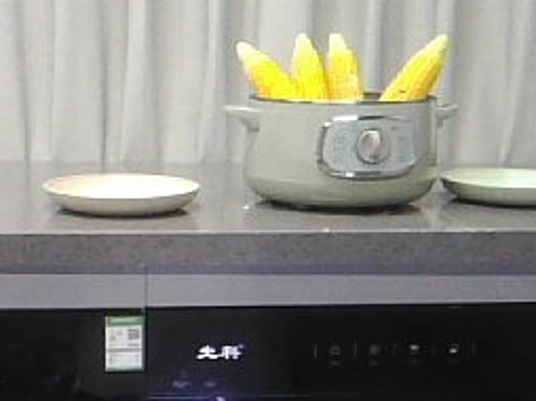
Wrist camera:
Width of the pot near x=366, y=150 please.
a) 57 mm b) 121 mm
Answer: b
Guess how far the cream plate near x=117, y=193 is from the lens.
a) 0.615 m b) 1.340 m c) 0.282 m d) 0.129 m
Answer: b
